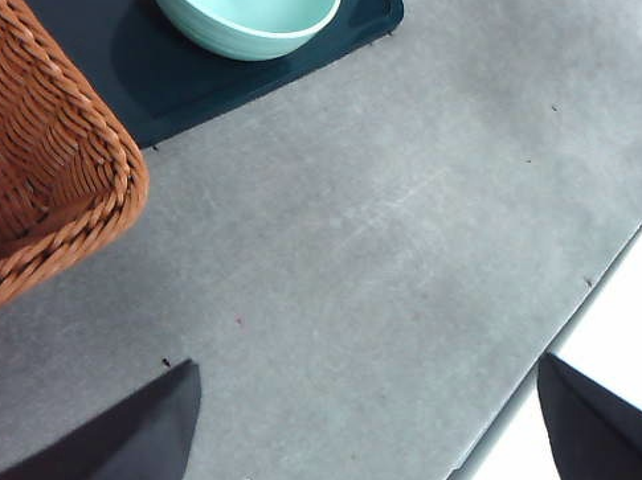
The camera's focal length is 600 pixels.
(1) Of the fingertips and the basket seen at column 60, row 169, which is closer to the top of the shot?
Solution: The basket seen at column 60, row 169.
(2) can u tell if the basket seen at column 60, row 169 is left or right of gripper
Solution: Left.
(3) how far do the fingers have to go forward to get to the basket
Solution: 17.3 centimeters.
